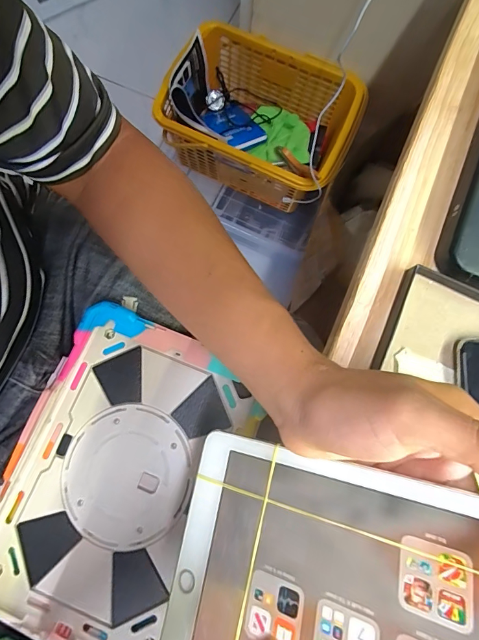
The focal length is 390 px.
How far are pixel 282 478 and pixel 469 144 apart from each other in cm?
27.1

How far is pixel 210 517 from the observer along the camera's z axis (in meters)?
0.259

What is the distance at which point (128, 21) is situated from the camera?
111.8cm

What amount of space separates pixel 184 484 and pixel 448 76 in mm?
404

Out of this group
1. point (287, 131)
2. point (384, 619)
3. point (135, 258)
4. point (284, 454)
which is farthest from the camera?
point (287, 131)

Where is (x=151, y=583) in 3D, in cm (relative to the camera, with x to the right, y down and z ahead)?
(-7.3, 21.1, 34.6)

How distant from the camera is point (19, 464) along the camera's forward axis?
0.350m

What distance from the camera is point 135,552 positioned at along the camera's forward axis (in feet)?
1.142

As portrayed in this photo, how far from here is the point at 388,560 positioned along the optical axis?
20.8cm

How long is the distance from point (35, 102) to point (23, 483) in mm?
307

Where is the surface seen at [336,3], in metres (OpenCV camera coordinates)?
(0.163, -0.531, 0.590)

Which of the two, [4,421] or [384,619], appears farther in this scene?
[4,421]

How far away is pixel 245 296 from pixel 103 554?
0.262 metres

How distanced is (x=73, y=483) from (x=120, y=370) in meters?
0.101

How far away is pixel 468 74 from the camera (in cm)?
29.1

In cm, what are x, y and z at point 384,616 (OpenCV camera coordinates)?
(6.7, 13.6, 20.3)

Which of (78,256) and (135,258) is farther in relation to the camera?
(78,256)

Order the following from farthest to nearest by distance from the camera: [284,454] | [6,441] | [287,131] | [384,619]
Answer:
[287,131], [6,441], [284,454], [384,619]

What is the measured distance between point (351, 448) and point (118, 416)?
9.30 inches

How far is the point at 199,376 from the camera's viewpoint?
0.368 metres

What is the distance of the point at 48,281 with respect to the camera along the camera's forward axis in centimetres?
37.9

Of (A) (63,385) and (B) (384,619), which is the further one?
(A) (63,385)

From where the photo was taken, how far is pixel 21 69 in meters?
0.200
